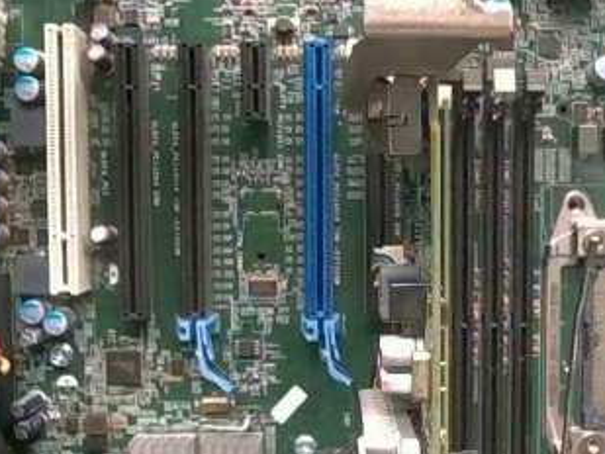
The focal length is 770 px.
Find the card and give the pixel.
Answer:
(441, 257)

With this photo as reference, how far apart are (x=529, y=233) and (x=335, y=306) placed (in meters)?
0.07

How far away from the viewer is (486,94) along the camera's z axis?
247mm

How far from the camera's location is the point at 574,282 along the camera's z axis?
25.8 centimetres

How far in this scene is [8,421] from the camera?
0.25m

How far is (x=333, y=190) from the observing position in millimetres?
258

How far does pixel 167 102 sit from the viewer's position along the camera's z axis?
26.1 centimetres

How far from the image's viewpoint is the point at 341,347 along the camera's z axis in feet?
0.86

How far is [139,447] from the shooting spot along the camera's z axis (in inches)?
10.05

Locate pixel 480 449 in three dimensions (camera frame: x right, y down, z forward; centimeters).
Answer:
(6.1, 7.6, 25.7)

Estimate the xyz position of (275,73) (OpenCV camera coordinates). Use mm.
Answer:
(-9, -51, 260)

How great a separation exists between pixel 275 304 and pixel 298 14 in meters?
0.10

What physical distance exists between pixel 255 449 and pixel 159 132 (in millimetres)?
110

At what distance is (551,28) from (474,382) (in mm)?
123

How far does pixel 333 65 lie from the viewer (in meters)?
0.26
